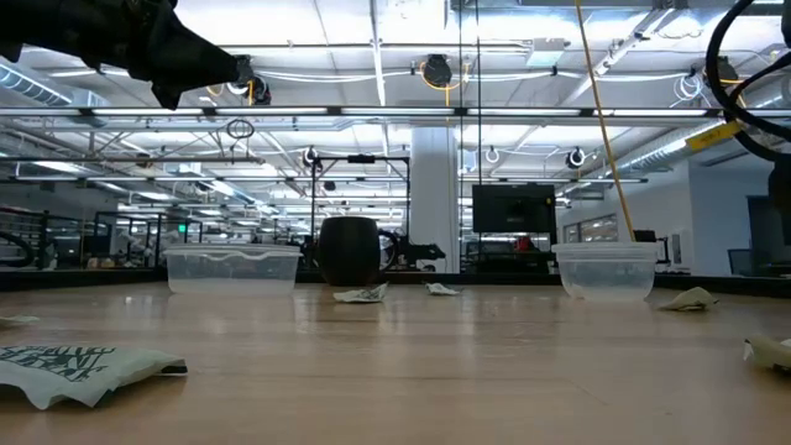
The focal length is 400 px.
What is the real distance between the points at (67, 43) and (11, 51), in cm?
5.7
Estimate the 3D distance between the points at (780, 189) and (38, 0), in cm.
62.7
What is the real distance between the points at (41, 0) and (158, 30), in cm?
10.6
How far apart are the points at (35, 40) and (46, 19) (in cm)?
3.0
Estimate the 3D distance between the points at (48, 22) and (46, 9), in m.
0.011
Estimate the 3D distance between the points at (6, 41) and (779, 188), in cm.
65.9
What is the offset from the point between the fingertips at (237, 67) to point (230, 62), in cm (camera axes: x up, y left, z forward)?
-0.2, 0.1, -1.7
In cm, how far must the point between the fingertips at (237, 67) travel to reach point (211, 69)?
3.1
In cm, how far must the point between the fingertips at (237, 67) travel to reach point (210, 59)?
3.1
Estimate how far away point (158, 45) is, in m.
0.378
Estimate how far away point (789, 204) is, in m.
0.284
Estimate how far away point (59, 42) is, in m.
0.383
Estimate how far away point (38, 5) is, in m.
0.366
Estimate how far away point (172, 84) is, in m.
0.427
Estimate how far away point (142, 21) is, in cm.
36.5
